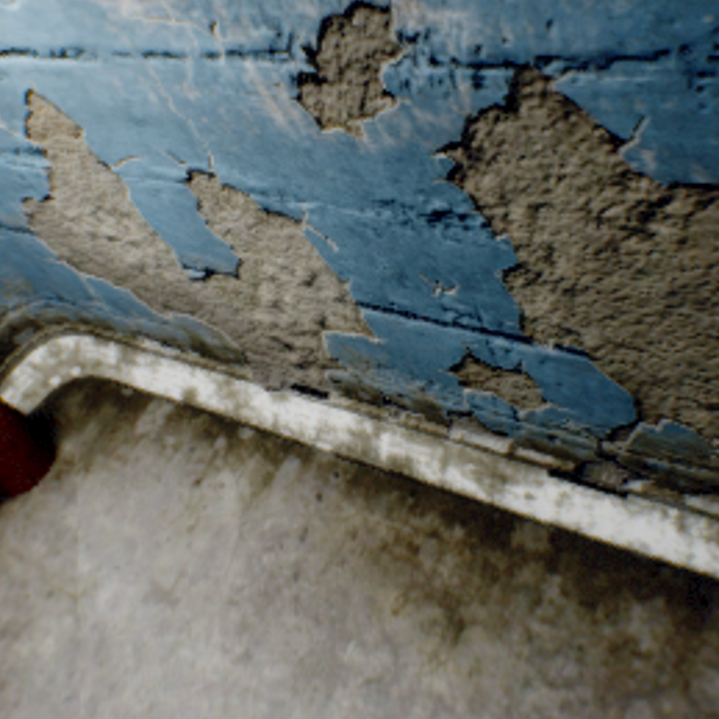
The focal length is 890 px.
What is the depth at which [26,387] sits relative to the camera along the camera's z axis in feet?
9.65

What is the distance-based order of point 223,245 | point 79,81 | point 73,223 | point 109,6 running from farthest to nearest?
point 73,223
point 223,245
point 79,81
point 109,6

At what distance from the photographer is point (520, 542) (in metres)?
2.14

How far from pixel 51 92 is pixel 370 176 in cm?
76

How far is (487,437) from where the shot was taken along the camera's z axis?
6.98 ft

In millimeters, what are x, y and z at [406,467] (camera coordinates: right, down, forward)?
(117, 260, 2302)

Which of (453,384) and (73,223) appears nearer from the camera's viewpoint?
(453,384)

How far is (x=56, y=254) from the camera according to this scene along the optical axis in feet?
8.26

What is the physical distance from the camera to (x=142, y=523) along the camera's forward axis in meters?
2.55

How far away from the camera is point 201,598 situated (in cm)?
234

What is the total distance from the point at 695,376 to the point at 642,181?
45 centimetres

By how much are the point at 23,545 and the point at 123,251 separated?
3.19ft

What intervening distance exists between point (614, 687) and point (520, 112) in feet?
4.07

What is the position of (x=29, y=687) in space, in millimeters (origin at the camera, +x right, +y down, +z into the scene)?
(-844, 816, 2360)

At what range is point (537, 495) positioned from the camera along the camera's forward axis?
2.10m

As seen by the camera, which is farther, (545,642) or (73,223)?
(73,223)

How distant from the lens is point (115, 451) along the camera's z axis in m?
2.75

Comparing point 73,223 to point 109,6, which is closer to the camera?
point 109,6

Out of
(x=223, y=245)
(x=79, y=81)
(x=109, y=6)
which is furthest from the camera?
(x=223, y=245)

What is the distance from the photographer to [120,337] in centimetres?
280

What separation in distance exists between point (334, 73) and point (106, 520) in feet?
5.56

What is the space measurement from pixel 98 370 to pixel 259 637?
113 centimetres

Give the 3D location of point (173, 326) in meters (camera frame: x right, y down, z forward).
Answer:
(-0.53, -0.11, 2.53)
